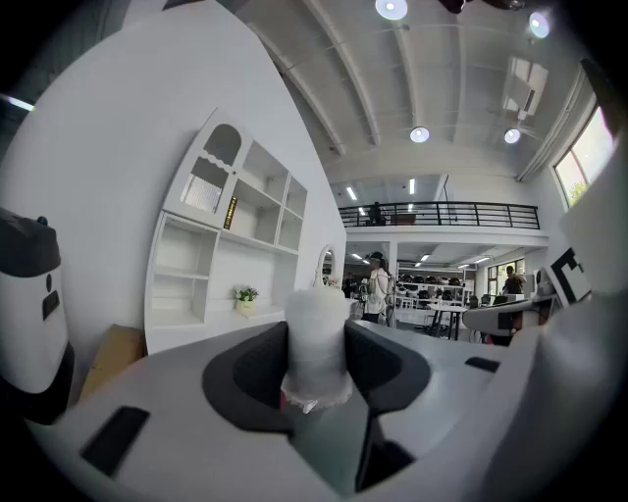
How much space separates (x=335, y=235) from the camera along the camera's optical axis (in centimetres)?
251.6

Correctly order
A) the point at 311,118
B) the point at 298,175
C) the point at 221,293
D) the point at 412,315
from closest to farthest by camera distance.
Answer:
1. the point at 221,293
2. the point at 298,175
3. the point at 311,118
4. the point at 412,315

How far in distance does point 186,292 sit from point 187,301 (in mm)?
53

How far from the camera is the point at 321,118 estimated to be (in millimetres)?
3336

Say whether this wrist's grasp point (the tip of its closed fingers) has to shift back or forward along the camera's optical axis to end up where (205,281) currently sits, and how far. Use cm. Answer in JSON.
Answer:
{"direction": "forward", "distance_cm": 53.6}

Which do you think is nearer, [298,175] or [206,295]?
[206,295]

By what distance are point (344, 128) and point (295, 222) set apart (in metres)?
4.468

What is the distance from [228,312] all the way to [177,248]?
0.522m

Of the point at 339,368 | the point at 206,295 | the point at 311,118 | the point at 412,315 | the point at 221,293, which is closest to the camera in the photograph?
the point at 339,368

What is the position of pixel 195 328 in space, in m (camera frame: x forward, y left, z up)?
(0.545, 0.555, -0.364)

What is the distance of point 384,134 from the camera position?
11.995 feet

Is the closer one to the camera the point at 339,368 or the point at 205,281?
the point at 339,368

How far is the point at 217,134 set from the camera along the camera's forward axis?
0.586 meters

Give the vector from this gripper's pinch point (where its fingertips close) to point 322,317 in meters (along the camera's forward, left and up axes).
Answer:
(-0.023, 0.003, 0.013)

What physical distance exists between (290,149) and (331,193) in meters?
1.080

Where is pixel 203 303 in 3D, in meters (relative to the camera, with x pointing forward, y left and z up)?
(0.629, 0.555, -0.260)

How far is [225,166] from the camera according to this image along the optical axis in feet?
2.140

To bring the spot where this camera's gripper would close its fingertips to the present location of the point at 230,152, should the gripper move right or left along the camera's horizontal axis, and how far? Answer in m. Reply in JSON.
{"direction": "left", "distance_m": 0.470}

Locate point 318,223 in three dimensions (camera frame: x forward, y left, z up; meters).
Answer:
(1.992, -0.065, 0.395)

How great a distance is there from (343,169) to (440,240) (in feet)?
12.859

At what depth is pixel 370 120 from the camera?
126.25 inches

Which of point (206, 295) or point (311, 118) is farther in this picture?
point (311, 118)

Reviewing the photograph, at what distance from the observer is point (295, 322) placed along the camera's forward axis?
89mm

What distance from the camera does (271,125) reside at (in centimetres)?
111.8

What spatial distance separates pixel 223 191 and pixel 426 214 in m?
4.948

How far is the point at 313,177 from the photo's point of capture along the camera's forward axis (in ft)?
5.996

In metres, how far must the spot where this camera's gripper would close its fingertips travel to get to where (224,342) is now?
0.073
